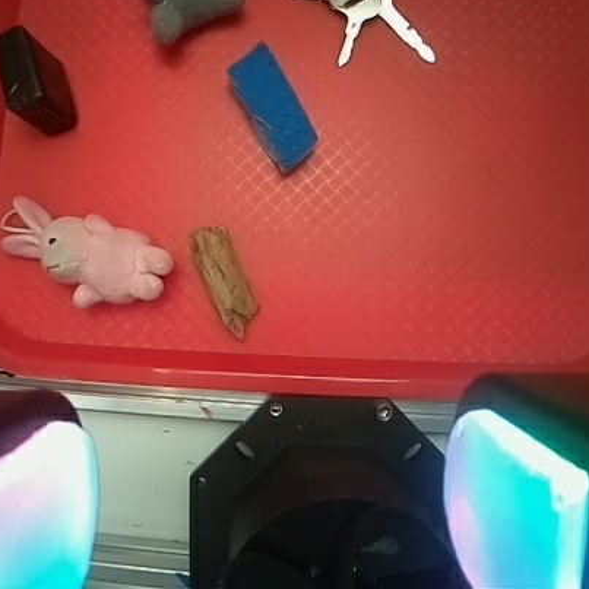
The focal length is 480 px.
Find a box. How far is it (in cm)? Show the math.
Position in the image: (34, 81)
Endpoints: (16, 26), (50, 135)
Size in the image = sqrt((50 - 16)^2 + (135 - 26)^2) = 114 px
Real size ≈ 6.3 cm
Depth = focal length * real size / size in the image = 480 * 6.3 / 114 = 26.5 cm
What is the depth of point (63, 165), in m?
0.29
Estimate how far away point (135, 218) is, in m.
0.29
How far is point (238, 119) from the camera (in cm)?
29.4
